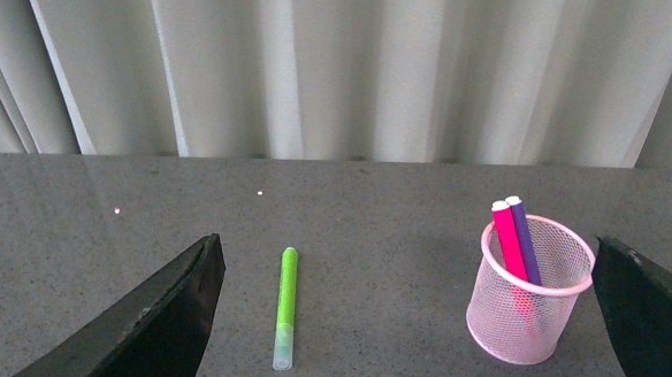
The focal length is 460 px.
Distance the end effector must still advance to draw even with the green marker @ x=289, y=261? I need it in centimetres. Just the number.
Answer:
27.5
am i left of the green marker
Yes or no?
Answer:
No.
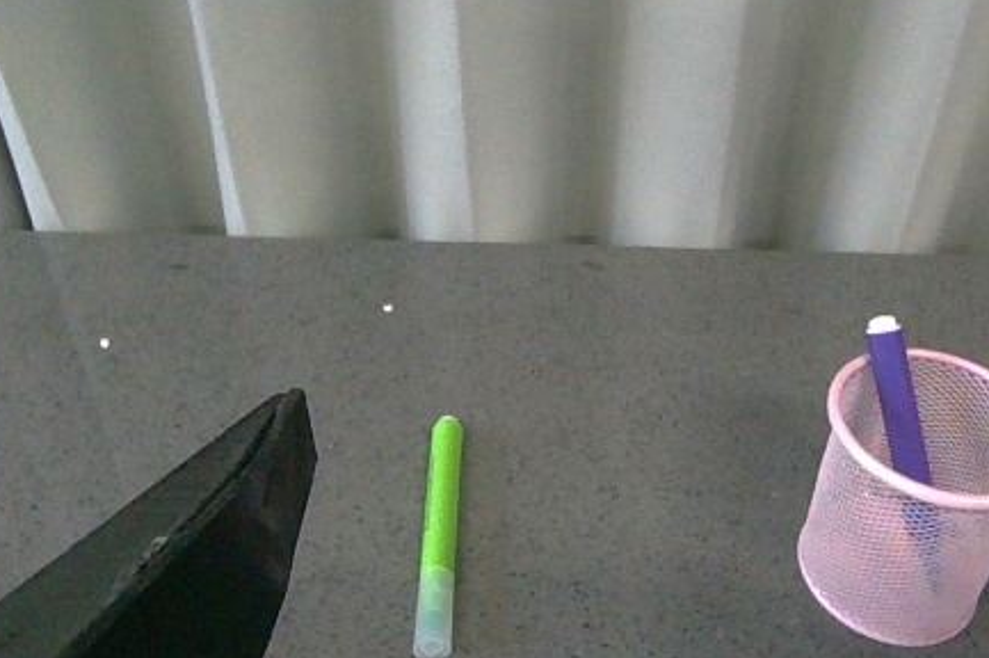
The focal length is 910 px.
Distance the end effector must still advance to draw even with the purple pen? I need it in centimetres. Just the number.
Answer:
23.9
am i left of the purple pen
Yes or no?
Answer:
Yes.
